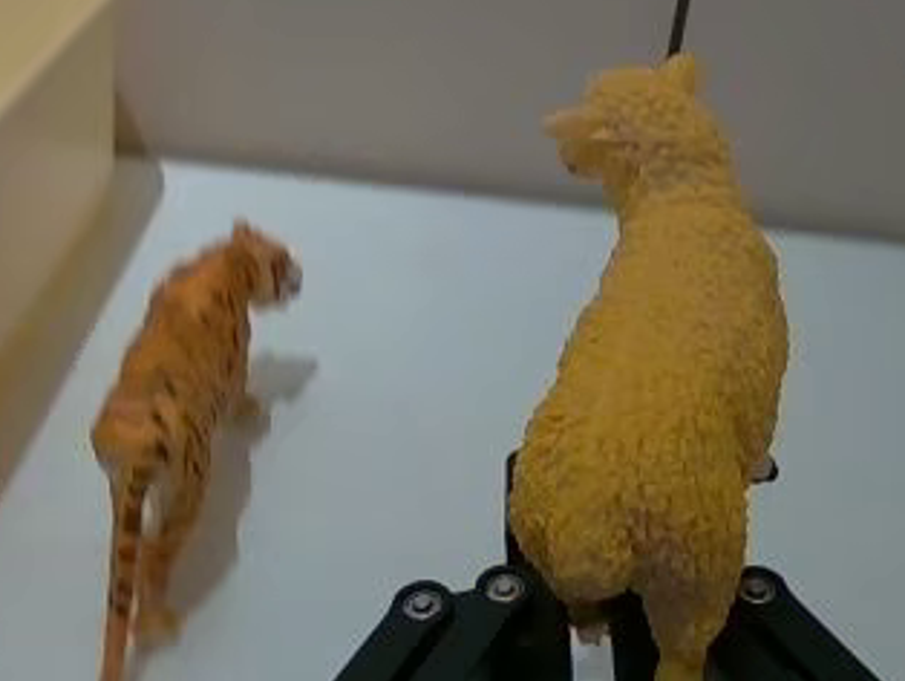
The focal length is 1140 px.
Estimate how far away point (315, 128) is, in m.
0.417
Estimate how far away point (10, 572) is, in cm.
25.7
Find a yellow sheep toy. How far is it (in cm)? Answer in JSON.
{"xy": [649, 440], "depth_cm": 13.4}
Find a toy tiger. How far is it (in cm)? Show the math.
Location: (183, 382)
Opposite edges: (90, 440), (207, 482)
Apparent size = √((207 - 90)² + (482 - 440)²) = 124 px
True size ≈ 2.6 cm
Depth = focal length × true size / apparent size = 1140 × 2.6 / 124 = 23.9 cm
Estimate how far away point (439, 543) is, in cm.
28.5
